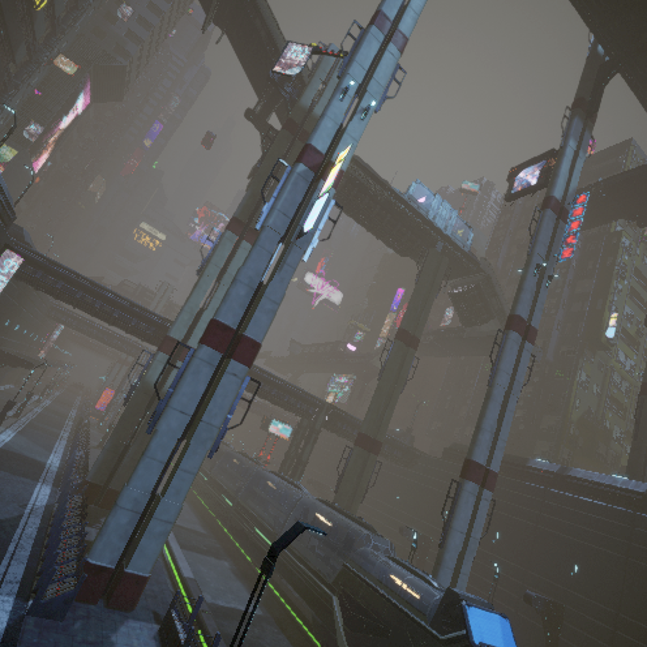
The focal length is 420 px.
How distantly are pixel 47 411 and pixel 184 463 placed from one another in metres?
44.5

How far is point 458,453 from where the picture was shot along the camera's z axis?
40096mm

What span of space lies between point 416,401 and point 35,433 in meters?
50.6

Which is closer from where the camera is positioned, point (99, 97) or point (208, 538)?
point (208, 538)

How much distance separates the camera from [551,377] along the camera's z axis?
48544 mm

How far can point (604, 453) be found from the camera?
47.8 meters

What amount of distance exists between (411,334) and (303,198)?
62.3 feet

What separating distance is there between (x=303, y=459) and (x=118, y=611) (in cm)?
2385

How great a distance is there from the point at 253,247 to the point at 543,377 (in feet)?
141

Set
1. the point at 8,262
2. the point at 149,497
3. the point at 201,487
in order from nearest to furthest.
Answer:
1. the point at 149,497
2. the point at 8,262
3. the point at 201,487

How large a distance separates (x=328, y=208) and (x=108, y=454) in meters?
18.0

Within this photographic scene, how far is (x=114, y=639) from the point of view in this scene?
1205cm

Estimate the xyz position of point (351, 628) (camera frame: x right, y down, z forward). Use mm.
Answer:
(1188, 12817, 17212)

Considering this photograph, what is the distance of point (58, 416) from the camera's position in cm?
4895

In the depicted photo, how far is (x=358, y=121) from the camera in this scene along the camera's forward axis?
796 inches

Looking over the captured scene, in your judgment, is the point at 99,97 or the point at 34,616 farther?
the point at 99,97

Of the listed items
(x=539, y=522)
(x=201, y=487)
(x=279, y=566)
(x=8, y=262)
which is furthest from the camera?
(x=201, y=487)

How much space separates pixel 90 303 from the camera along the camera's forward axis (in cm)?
3049

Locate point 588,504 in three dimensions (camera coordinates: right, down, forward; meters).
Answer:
(18.35, 12.50, 28.39)

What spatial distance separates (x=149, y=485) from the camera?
1442 centimetres

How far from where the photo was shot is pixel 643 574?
2419 centimetres

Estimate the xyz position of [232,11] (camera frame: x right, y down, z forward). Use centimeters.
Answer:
(-708, -2442, 3338)

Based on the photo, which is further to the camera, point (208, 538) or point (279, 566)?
point (208, 538)
